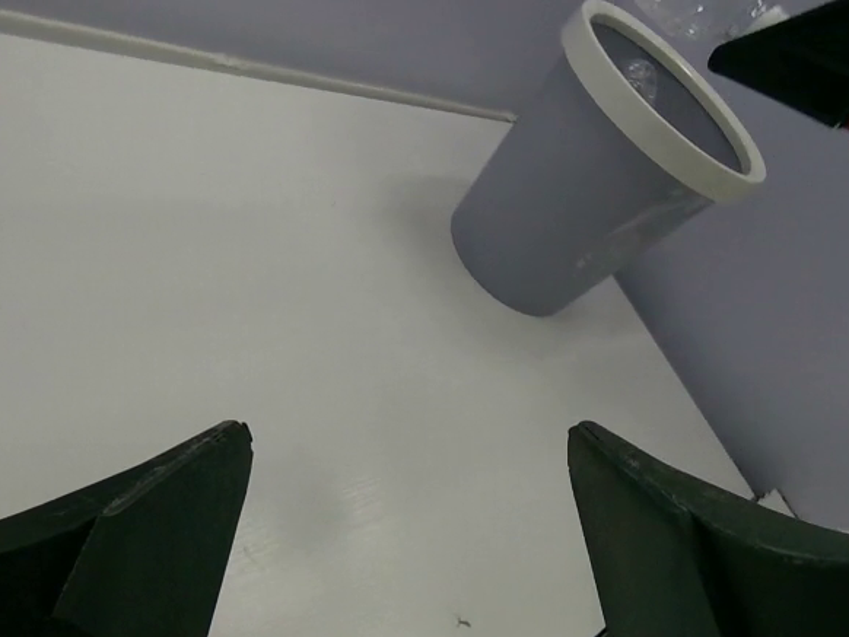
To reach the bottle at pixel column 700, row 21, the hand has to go right.
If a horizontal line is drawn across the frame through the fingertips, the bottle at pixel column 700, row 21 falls above it.
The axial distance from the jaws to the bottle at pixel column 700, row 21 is 0.273 meters.
